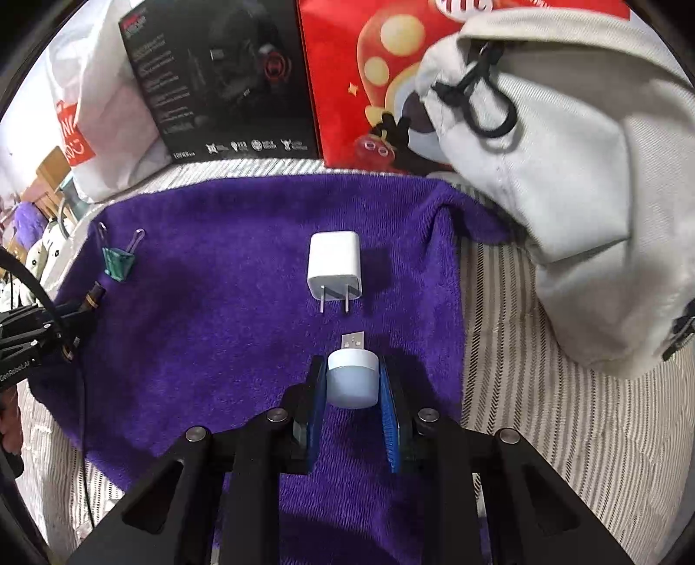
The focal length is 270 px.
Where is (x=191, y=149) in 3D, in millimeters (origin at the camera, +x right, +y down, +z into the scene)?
(-190, -172, 237)

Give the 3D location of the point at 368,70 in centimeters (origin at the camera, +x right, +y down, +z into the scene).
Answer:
(1.0, -14.5, 12.7)

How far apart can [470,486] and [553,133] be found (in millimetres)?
117

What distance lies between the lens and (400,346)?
0.136m

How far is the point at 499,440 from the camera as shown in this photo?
0.062 metres

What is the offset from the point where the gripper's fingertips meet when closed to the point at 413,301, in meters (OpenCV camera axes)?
(0.033, -0.033, 0.018)

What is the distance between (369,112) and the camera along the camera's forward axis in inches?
6.15

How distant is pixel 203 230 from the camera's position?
184 millimetres

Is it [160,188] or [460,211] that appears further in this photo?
[160,188]

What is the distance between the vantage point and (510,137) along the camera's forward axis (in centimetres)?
7.5

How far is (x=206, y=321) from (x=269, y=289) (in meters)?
0.046

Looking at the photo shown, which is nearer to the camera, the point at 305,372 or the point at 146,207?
the point at 305,372

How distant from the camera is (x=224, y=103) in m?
0.181

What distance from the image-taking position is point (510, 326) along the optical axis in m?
0.141

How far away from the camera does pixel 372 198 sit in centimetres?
15.5

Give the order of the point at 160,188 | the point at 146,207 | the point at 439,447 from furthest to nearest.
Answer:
the point at 160,188 > the point at 146,207 > the point at 439,447

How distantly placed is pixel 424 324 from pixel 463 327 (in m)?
0.027

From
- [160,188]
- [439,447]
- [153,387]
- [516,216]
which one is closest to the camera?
[439,447]

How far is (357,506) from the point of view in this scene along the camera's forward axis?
9.7 cm

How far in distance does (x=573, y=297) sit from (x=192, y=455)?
17.3 centimetres

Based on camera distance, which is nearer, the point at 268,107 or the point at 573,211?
the point at 573,211

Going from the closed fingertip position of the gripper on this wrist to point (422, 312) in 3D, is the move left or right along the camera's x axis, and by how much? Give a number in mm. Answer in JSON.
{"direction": "right", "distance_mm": 35}

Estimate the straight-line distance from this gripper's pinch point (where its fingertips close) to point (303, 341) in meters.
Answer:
0.032

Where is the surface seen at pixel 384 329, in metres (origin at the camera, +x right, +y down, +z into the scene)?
(0.017, 0.018, 0.141)

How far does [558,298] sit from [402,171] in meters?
0.148

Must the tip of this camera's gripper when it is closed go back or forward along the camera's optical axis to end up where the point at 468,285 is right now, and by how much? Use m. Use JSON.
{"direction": "forward", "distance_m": 0.026}

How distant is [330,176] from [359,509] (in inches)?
7.29
